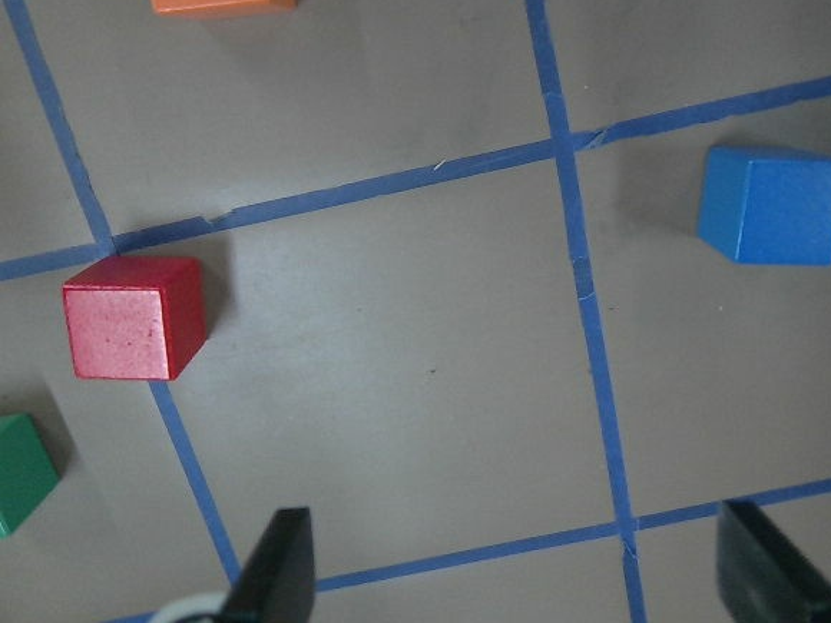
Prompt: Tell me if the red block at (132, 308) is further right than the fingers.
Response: No

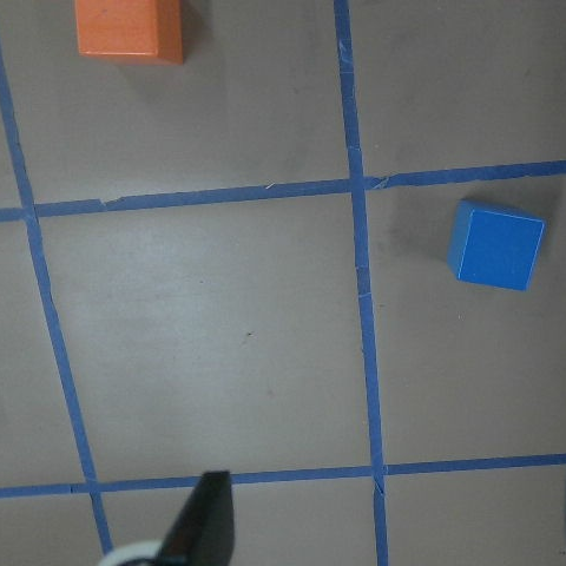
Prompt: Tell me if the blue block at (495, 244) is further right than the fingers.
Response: Yes

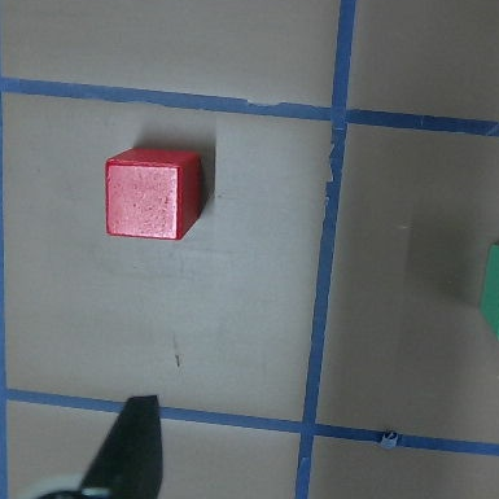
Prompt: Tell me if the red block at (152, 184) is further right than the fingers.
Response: No

